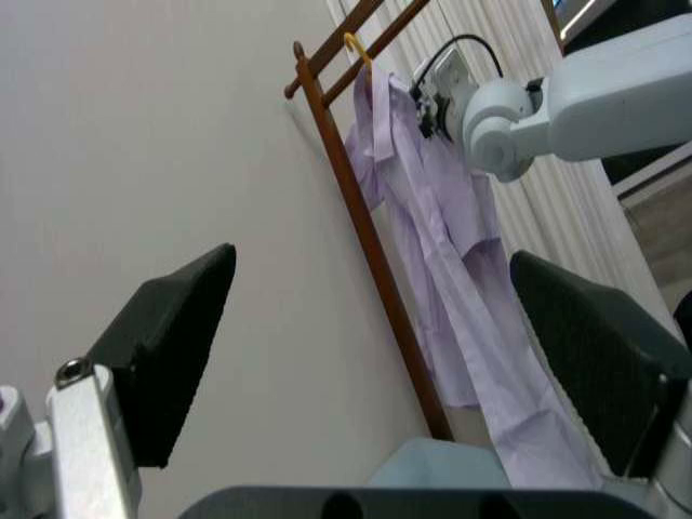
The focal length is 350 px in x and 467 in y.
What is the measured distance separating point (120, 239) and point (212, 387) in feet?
0.696

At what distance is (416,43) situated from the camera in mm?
1063

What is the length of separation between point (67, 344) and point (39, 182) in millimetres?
170

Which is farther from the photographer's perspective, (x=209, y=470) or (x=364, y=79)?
(x=364, y=79)

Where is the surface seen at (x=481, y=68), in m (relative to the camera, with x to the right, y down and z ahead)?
(0.445, -0.464, 1.108)

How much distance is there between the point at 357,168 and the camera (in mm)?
951

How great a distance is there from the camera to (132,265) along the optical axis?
0.505 m

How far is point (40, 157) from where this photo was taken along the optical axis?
18.30 inches

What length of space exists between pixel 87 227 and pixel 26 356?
144 mm

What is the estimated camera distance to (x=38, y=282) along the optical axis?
1.383 feet

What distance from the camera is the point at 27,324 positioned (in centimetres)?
40.2

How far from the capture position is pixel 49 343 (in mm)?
411

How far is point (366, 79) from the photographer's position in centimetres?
84.2

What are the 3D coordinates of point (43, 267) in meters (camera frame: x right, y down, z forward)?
(-0.374, 0.005, 0.430)

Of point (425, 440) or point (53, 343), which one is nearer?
point (53, 343)

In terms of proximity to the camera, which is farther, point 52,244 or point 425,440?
point 425,440

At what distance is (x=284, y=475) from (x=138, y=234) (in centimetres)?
36.7

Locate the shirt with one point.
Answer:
(455, 249)
